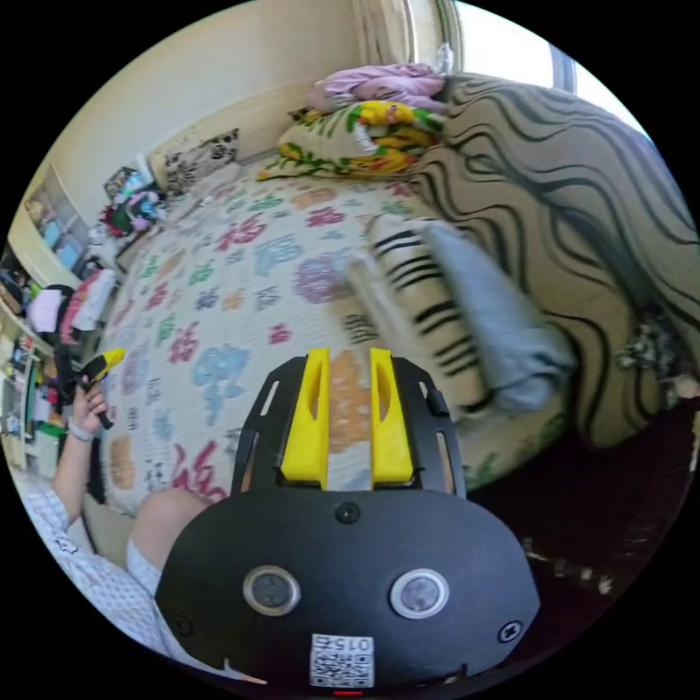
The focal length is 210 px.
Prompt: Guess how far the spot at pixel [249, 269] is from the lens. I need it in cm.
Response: 46.7 cm

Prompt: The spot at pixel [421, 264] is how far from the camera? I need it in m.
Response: 0.276 m

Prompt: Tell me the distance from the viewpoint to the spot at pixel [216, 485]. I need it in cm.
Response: 27.0 cm

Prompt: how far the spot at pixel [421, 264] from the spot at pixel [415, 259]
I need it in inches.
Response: 0.4 in

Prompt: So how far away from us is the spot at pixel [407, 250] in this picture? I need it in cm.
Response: 28.6 cm

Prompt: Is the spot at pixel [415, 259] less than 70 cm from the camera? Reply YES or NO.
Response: YES

